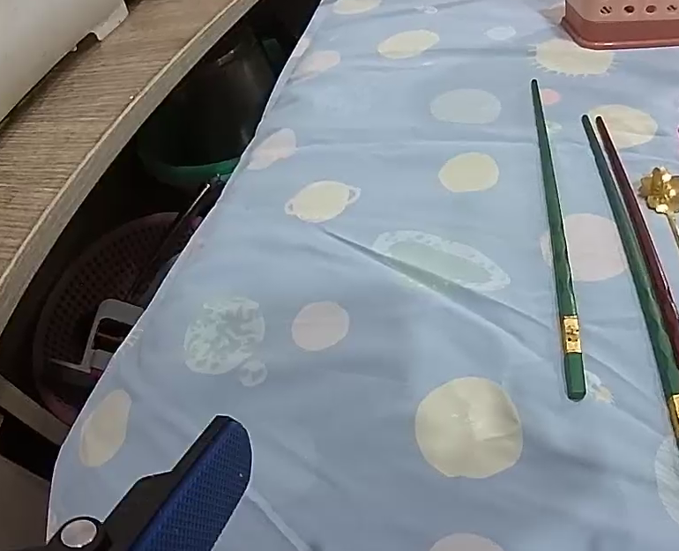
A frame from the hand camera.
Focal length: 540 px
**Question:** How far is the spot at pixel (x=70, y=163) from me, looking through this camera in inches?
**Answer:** roughly 12.7 in

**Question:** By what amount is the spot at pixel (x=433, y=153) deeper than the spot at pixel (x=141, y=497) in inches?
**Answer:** roughly 9.6 in

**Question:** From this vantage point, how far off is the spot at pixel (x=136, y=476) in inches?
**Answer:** roughly 9.9 in

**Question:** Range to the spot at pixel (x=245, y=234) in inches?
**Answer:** roughly 12.9 in

